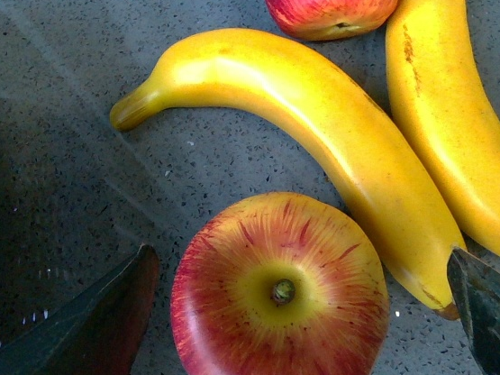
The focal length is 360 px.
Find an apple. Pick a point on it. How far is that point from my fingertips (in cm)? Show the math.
Where the fingertips would meet: at (297, 258), depth ≈ 10.2 cm
Apple: at (278, 308), depth ≈ 10.5 cm
Ahead = object depth − fingertip depth = 10.5 − 10.2 = 0.3 cm
Right of the fingertips ≈ -0.5 cm
Down from the fingertips ≈ 1.5 cm
Straight-line distance = √(ahead² + right² + down²) = √(0.3² + (-0.5)² + 1.5²) = 1.6 cm
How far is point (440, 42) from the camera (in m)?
0.167
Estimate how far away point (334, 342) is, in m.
0.097
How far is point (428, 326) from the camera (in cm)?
15.9
